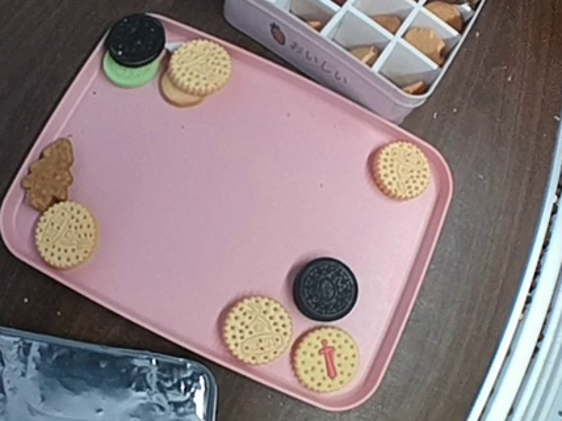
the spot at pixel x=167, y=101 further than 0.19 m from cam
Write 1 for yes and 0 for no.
1
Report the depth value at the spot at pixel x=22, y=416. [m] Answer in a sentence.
The distance from the camera to the spot at pixel x=22, y=416 is 0.259 m.
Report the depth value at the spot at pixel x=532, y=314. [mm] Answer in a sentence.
In camera coordinates, the spot at pixel x=532, y=314 has a depth of 349 mm.
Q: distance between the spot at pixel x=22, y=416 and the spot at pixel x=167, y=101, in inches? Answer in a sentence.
A straight line from the spot at pixel x=22, y=416 to the spot at pixel x=167, y=101 would be 10.4 in long.
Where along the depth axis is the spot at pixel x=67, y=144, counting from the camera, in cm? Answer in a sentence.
The z-distance from the camera to the spot at pixel x=67, y=144 is 29.6 cm.
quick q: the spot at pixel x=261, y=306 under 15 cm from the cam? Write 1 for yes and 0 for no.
0
